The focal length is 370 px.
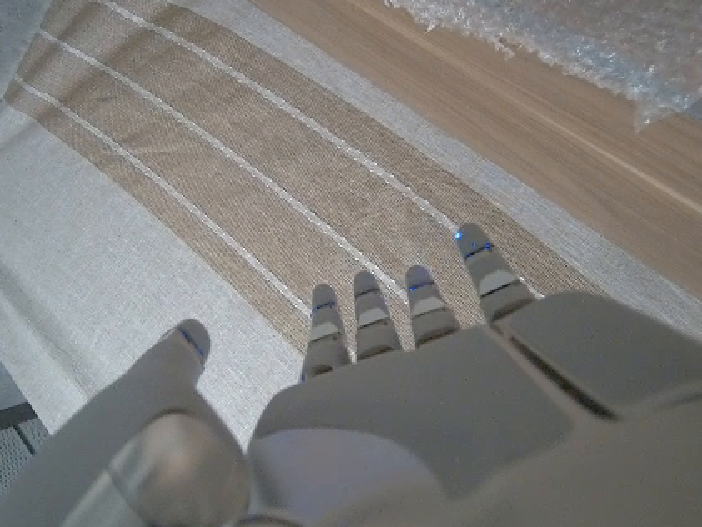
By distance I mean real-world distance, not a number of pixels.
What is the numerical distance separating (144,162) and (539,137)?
24.16 inches

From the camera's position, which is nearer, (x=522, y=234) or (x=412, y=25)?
(x=412, y=25)

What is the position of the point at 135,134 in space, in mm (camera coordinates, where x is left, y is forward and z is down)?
(403, 643, -222)

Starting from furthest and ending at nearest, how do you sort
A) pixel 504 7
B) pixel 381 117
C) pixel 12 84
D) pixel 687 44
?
pixel 12 84 > pixel 381 117 > pixel 504 7 > pixel 687 44

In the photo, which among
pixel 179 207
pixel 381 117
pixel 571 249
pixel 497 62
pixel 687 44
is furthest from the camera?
pixel 179 207

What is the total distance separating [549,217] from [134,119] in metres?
0.69

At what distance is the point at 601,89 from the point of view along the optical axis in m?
0.28

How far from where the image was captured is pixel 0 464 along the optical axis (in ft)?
3.83

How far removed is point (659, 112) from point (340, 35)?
14.29 inches

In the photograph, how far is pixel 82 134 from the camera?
0.67m

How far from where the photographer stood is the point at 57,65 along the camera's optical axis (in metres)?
0.70

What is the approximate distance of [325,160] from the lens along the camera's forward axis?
1.844 ft

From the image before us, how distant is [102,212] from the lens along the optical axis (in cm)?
64.7

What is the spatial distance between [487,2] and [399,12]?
115 millimetres

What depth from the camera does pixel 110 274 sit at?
633 mm

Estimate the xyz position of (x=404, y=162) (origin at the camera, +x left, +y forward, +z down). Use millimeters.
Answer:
(-71, 538, -131)

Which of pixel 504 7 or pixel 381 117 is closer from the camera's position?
pixel 504 7

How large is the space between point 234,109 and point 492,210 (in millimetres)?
427

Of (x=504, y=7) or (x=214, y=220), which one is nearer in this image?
(x=504, y=7)

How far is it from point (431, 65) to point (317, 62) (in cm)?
24.2

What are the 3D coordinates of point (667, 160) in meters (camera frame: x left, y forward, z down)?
(-0.225, 0.300, -0.068)

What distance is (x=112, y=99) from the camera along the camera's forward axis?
2.164 ft

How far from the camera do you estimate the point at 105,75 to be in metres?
0.67
